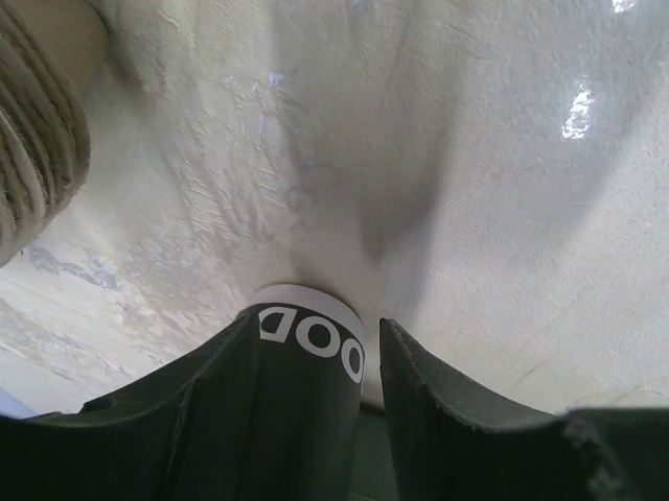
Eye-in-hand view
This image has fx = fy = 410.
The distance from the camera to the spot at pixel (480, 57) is 103 millimeters.
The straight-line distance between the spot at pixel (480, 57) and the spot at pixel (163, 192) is 129 millimeters.
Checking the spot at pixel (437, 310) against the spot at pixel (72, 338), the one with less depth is the spot at pixel (437, 310).
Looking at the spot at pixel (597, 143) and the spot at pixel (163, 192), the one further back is the spot at pixel (163, 192).
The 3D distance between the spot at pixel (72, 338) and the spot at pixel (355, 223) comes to 272 millimeters.
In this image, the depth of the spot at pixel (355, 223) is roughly 155 millimeters.
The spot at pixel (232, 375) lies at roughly 103 millimeters from the camera.
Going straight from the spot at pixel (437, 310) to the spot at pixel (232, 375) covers 105 millimeters.
